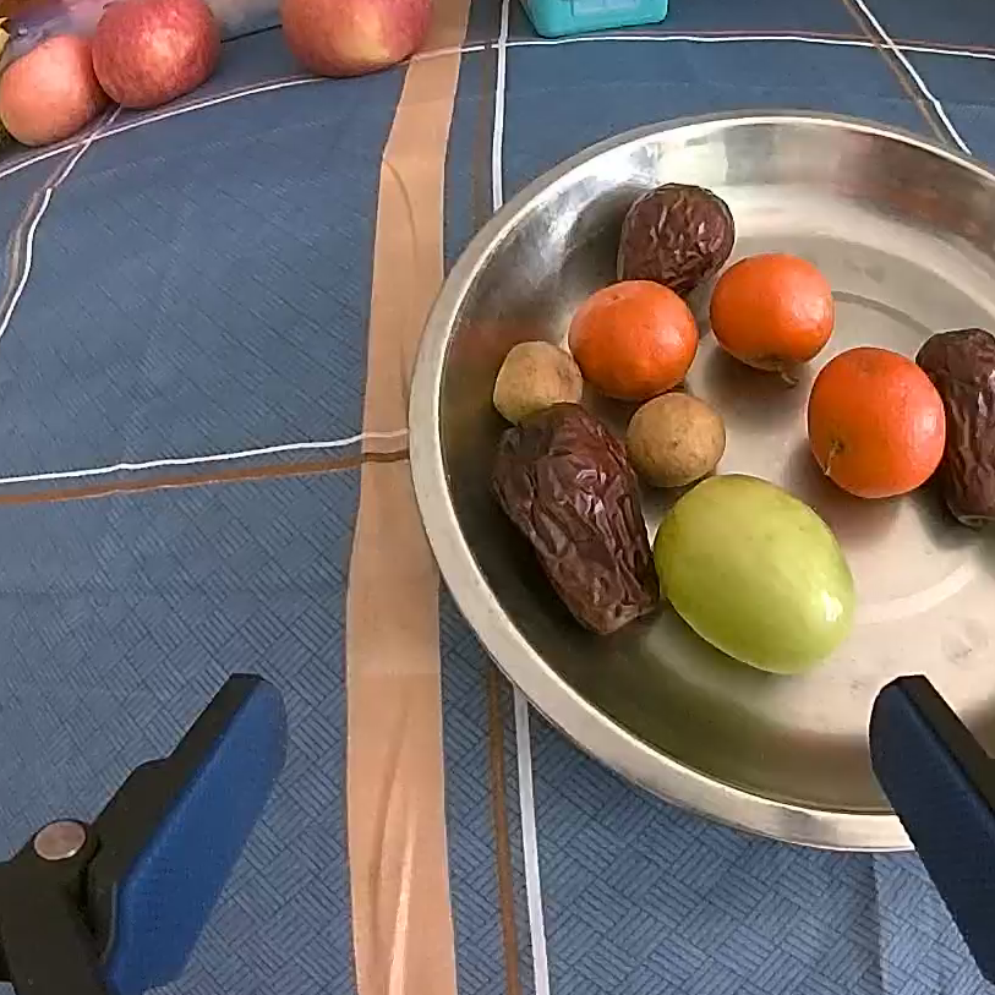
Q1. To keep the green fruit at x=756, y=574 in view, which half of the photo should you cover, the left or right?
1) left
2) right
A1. 1

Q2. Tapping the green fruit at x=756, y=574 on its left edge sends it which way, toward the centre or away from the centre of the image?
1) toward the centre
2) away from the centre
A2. 2

